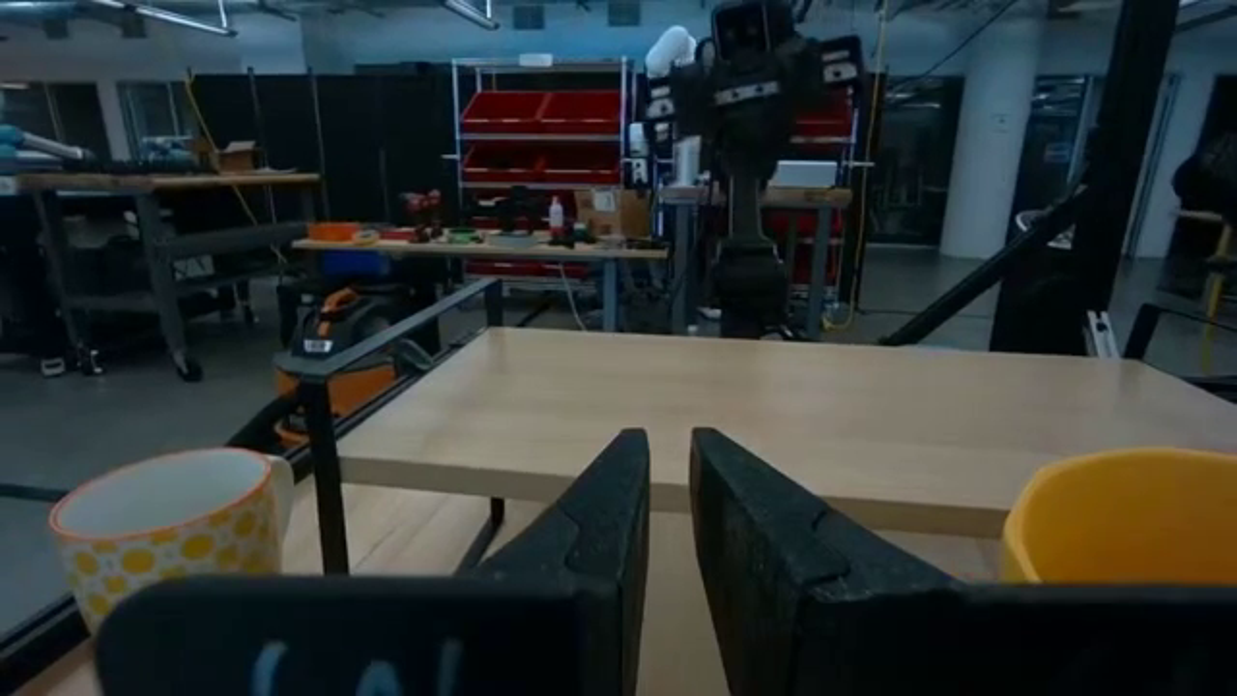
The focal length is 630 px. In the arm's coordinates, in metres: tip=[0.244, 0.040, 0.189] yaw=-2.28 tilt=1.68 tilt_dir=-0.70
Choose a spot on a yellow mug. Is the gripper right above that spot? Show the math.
Yellow mug: at (1121, 542)
Going straight down, the gripper lands: below the image
Gap right in the image ≈ 0.115 m
Gap up in the image ≈ 0.038 m
Image right, in the arm's axes = (cos(yaw), sin(yaw)) = (cos(-2.28), sin(-2.28)) = (-0.651, -0.759)
Image up, in the arm's axes = (-sin(yaw), cos(yaw)) = (0.759, -0.651)
Move = gap right × image right + gap up × image up = 0.115 × (-0.651, -0.759) + 0.038 × (0.759, -0.651) = (-0.046, -0.112) m
New position = tip + move = (0.244, 0.040) + (-0.046, -0.112) = (0.198, -0.072) m
Distance to move = √((-0.046)² + (-0.112)²) = 0.121 m
Lined up (within 0.02 m)? 0.121 ≥ 0.02, so no
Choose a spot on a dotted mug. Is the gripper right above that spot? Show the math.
Dotted mug: at (165, 532)
Going straight down, the gripper lands: below the image
Gap right in the image ≈ -0.198 m
Gap up in the image ≈ 0.128 m
Image right, in the arm's axes = (cos(yaw), sin(yaw)) = (cos(-2.28), sin(-2.28)) = (-0.651, -0.759)
Image up, in the arm's axes = (-sin(yaw), cos(yaw)) = (0.759, -0.651)
Move = gap right × image right + gap up × image up = -0.198 × (-0.651, -0.759) + 0.128 × (0.759, -0.651) = (0.226, 0.067) m
New position = tip + move = (0.244, 0.040) + (0.226, 0.067) = (0.470, 0.107) m
Distance to move = √(0.226² + 0.067²) = 0.236 m
Lined up (within 0.02 m)? 0.236 ≥ 0.02, so no
